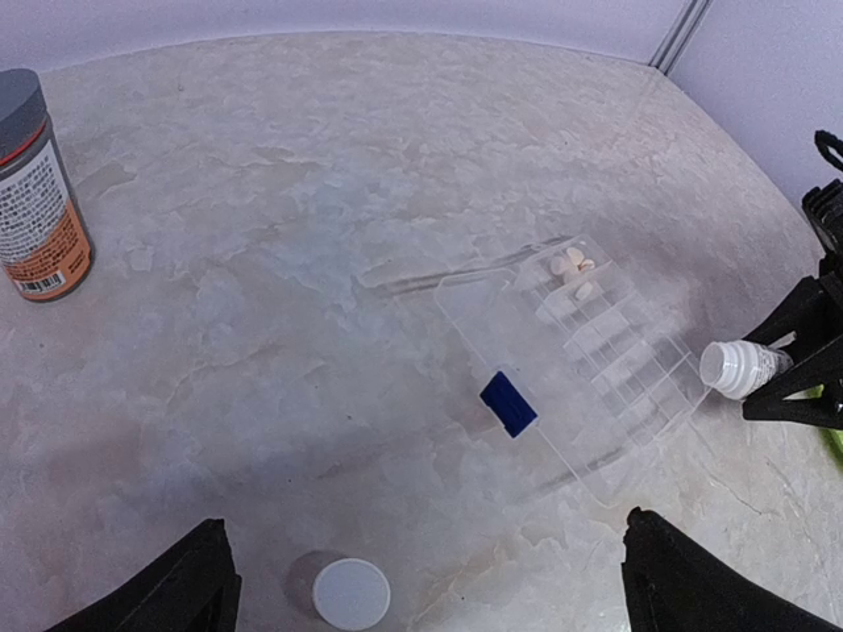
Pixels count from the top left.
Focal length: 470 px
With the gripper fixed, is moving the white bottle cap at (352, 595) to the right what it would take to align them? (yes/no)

yes

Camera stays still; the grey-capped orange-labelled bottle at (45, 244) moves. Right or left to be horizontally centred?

right

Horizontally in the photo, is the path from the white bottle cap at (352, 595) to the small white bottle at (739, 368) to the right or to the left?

right

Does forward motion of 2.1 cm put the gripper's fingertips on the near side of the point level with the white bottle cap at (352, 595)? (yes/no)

yes

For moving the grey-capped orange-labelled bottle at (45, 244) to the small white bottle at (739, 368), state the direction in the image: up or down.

down

